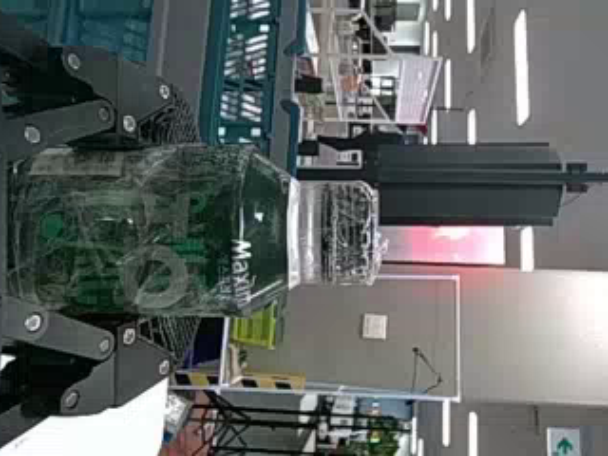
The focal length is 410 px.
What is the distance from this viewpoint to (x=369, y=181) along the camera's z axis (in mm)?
1541

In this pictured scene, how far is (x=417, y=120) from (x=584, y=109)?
1.496 metres

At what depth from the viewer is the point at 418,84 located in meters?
2.095

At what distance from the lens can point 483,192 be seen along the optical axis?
1.520 m

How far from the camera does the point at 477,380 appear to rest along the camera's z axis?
2.030 metres

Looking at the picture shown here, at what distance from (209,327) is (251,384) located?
35.2 cm

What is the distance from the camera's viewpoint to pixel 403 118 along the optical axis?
250.8cm

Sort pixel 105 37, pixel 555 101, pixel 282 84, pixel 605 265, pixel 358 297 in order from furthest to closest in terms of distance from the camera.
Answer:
pixel 555 101
pixel 605 265
pixel 358 297
pixel 282 84
pixel 105 37

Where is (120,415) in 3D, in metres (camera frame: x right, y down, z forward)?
(-0.281, 0.290, 0.670)

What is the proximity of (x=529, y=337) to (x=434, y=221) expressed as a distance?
96.0 centimetres

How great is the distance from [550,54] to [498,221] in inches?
114.05

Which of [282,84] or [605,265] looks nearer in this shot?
[282,84]

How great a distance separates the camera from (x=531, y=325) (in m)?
2.028

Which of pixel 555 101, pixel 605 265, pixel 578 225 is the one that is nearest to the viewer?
pixel 605 265

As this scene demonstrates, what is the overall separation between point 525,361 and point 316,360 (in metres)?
1.081

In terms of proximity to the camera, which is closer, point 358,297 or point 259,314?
point 259,314

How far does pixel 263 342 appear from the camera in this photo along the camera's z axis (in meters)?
1.974

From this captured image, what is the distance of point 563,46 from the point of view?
10.753 ft

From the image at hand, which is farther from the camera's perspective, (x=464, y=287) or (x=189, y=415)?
(x=189, y=415)

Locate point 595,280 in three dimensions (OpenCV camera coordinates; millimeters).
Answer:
(1541, 278, 2014)

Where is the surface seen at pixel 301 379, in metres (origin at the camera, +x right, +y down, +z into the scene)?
(-0.010, 0.760, 2.088)

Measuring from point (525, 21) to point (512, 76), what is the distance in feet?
1.883

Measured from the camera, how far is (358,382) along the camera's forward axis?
2.114 meters
